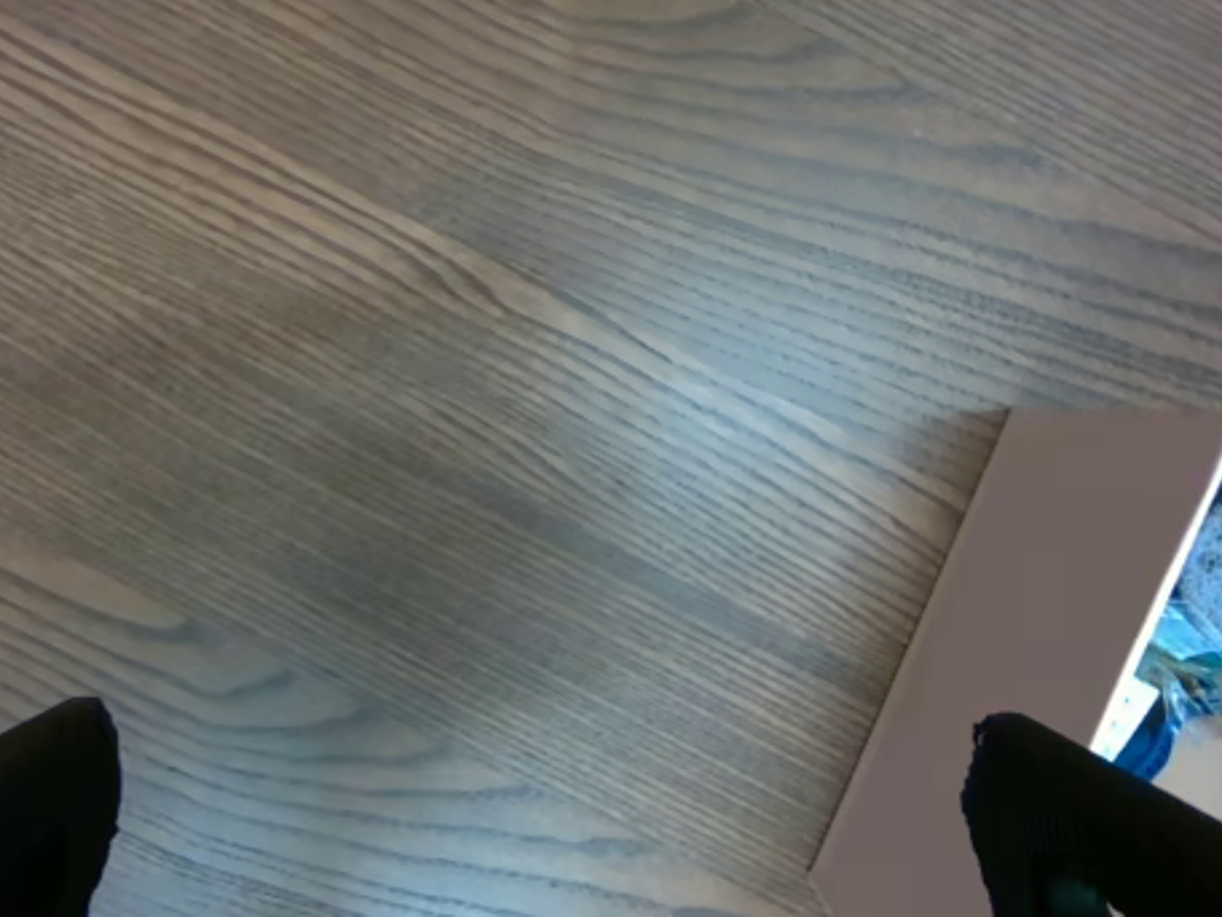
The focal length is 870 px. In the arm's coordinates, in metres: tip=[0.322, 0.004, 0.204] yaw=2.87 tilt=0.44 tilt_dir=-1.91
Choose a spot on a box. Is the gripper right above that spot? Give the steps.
Box: at (1102, 478)
Spot straight below the gripper: (529, 523)
Gap right in the image ≈ 0.160 m
Gap up in the image ≈ 0.022 m
Image right, in the arm's axes = (cos(yaw), sin(yaw)) = (cos(2.87), sin(2.87)) = (-0.963, 0.268)
Image up, in the arm's axes = (-sin(yaw), cos(yaw)) = (-0.268, -0.963)
Move = gap right · image right + gap up · image up = 0.160 · (-0.963, 0.268) + 0.022 · (-0.268, -0.963) = (-0.160, 0.022) m
Goal = tip + move = (0.322, 0.004) + (-0.160, 0.022) = (0.162, 0.026) m
Length of the move = √((-0.160)² + 0.022²) = 0.162 m
Lined up (within 0.02 m)? 0.162 ≥ 0.02, so no
